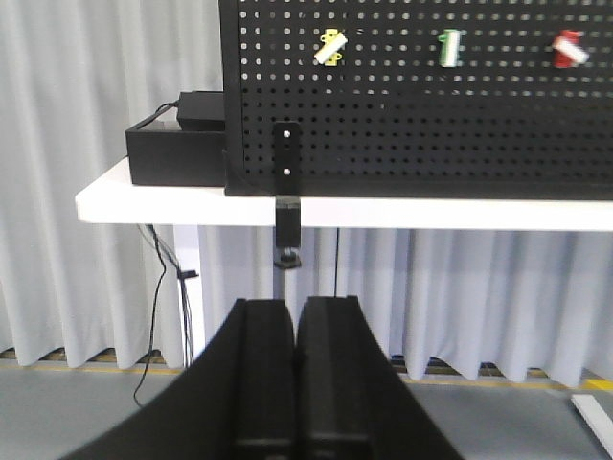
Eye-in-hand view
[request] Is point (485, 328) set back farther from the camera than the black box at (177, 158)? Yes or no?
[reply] yes
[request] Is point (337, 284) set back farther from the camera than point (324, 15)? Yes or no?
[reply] yes
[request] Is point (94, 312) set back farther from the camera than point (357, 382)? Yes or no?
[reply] yes
